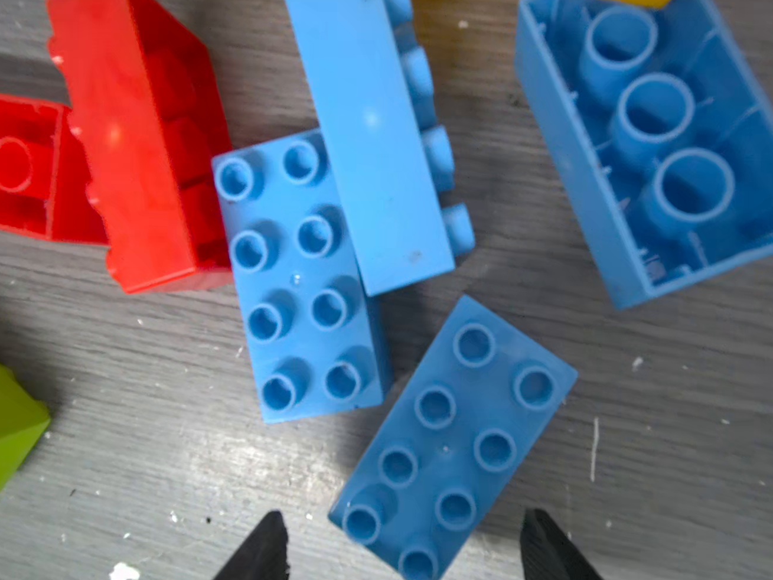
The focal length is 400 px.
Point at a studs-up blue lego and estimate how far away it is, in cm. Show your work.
Position in the image: (454, 436)
Endpoints: (374, 553), (523, 334)
Span in the image = √((523 − 374)² + (553 − 334)²) = 265 px
Actual span ≈ 6.1 cm
Distance = focal length × actual span ÷ span in the image = 400 × 6.1 ÷ 265 = 9.2 cm
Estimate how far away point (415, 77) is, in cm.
8.2
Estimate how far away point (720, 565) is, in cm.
10.7
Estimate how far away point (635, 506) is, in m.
0.109
